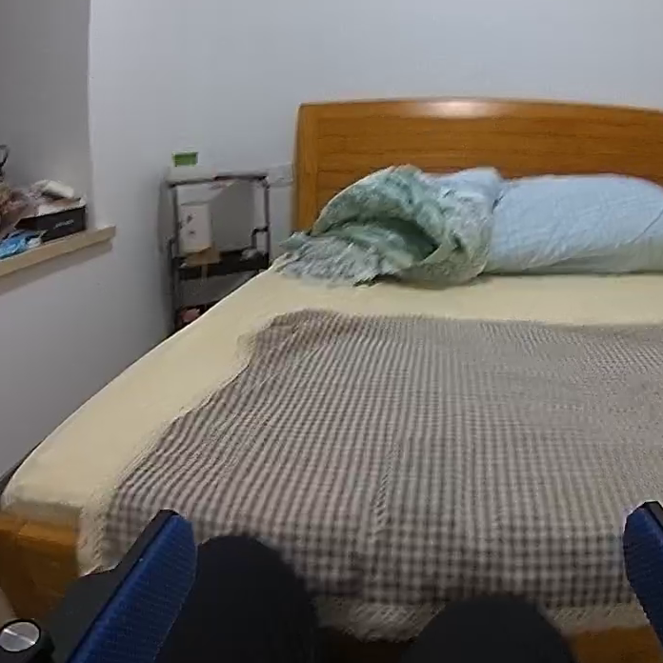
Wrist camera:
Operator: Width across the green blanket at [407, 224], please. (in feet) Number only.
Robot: 1
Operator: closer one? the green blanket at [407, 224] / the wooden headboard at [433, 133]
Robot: green blanket
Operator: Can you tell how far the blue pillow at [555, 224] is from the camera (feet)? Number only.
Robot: 6
